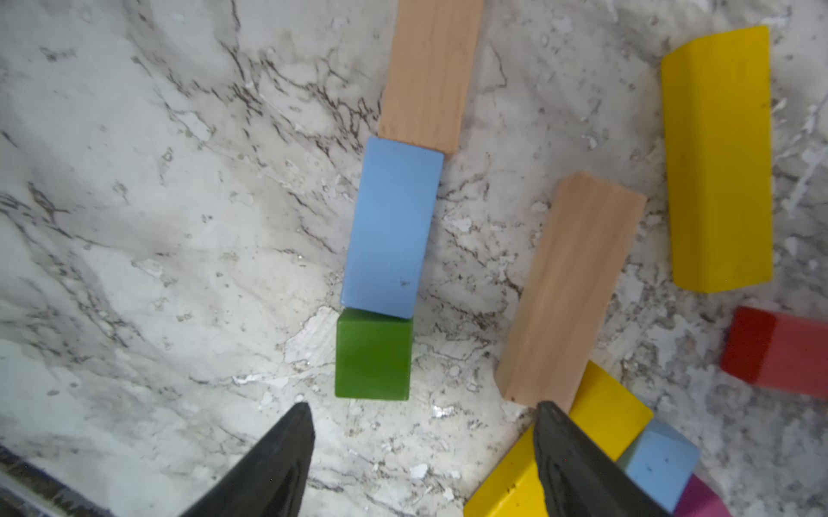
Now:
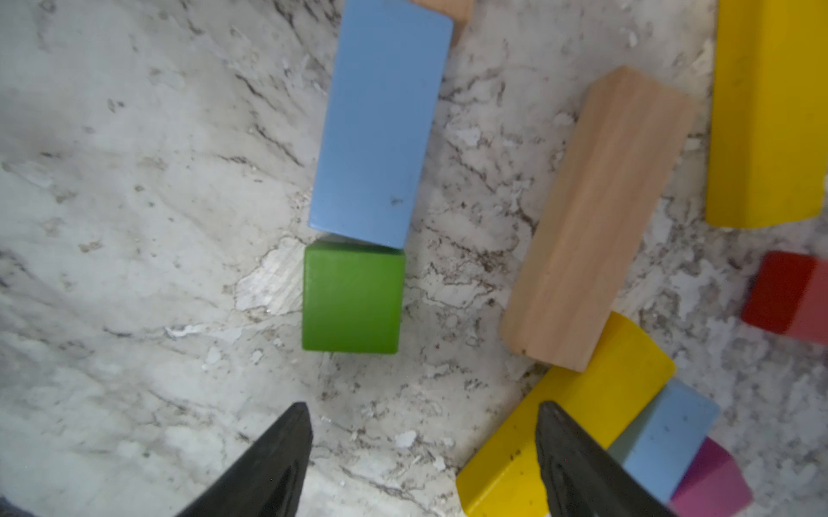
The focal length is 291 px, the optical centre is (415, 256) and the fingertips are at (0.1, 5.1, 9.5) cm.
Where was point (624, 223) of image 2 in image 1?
[591, 292]
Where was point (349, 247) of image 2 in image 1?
[369, 317]
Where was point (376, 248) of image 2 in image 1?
[390, 318]
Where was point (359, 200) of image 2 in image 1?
[376, 283]
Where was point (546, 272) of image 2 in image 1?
[527, 332]
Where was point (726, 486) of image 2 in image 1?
out of view
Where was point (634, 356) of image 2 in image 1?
[612, 402]
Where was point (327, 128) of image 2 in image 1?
[354, 229]
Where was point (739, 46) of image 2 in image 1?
[682, 146]
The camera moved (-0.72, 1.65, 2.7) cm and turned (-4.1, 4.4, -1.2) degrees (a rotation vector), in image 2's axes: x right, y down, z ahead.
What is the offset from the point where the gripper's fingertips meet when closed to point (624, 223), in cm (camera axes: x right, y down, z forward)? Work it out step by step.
Match in image 1: (591, 292)
Lens distortion: small
With the camera's turn undone = (591, 292) rotated by (4.1, -4.4, 1.2) degrees = (560, 273)
Disparity in x = 560 − 624 = -64 px
Pixels from centre = 560 − 415 = 145 px
Depth = (focal length × move right − pixels from centre × move ahead) ÷ disparity = (291 × (-0.72) − 145 × 2.7) ÷ (-64) = (-209.52 − 391.5) ÷ (-64) = -601.02 ÷ (-64) = 9.4 cm
Right of the camera = (x − centre x) × depth ÷ focal length = (624 − 415) × 9.4 ÷ 291 = 6.8 cm
Down from the camera = (y − centre y) × depth ÷ focal length = (223 − 256) × 9.4 ÷ 291 = -1.1 cm
Offset = (right, down, depth) − fingertips = (6.8, -1.1, 9.4) − (0.1, 5.1, 9.5) = (6.7, -6.2, -0.1) cm
Between the fingers? no
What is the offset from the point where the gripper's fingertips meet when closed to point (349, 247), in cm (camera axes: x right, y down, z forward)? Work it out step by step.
Match in image 1: (369, 317)
Lens distortion: small, but non-square pixels can throw off triangulation
Estimated depth ≈ 9.0 cm
Right of the camera = (x − centre x) × depth ÷ focal length = (349 − 415) × 9.0 ÷ 291 = -2.0 cm
Down from the camera = (y − centre y) × depth ÷ focal length = (247 − 256) × 9.0 ÷ 291 = -0.3 cm
Offset = (right, down, depth) − fingertips = (-2.0, -0.3, 9.0) − (0.1, 5.1, 9.5) = (-2.1, -5.4, -0.5) cm
Between the fingers? no
